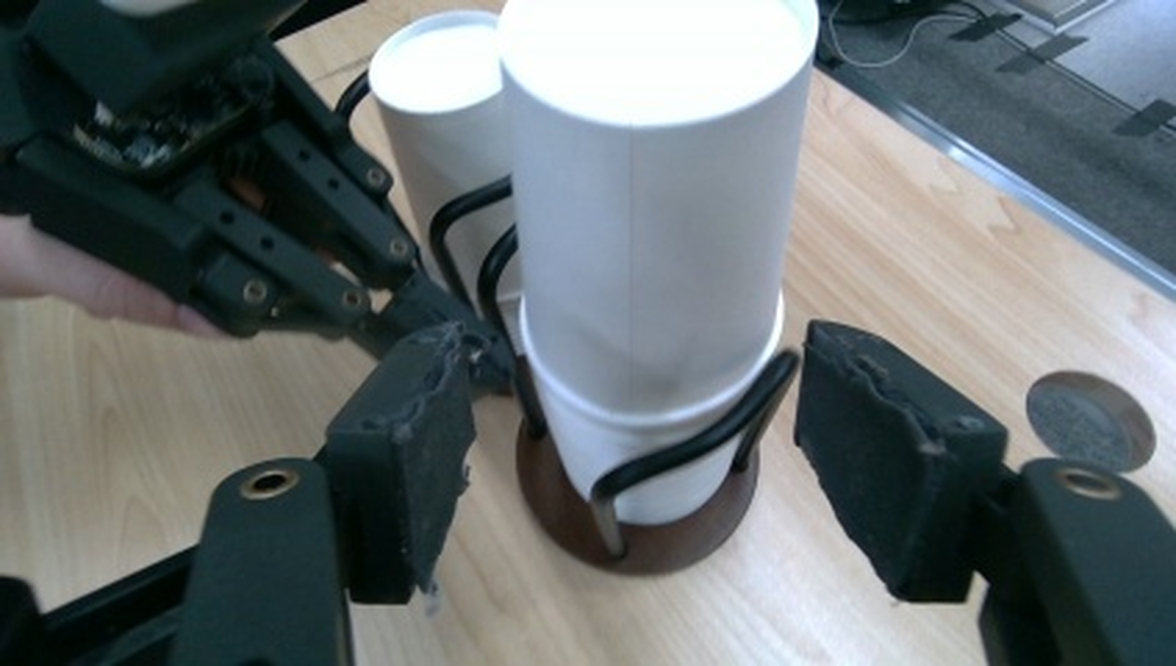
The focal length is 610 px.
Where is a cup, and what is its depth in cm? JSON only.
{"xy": [655, 87], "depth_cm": 11.0}
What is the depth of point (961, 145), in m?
1.14
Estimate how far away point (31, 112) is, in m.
0.12
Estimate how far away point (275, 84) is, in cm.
16.2
